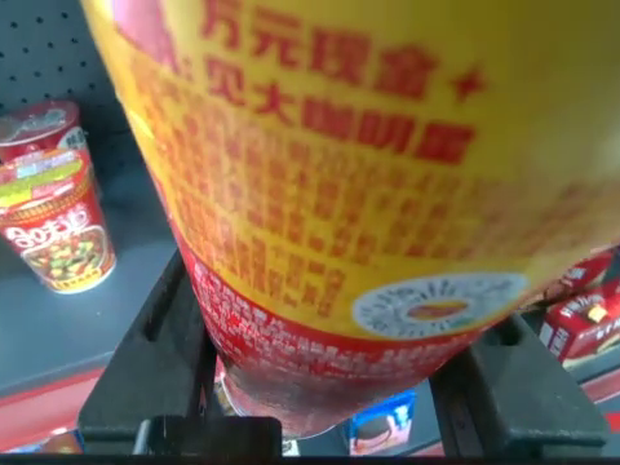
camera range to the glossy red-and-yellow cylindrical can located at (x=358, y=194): 1.6 in
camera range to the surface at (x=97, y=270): 14.5 in
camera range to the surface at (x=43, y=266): 13.4 in
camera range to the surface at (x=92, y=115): 19.4 in
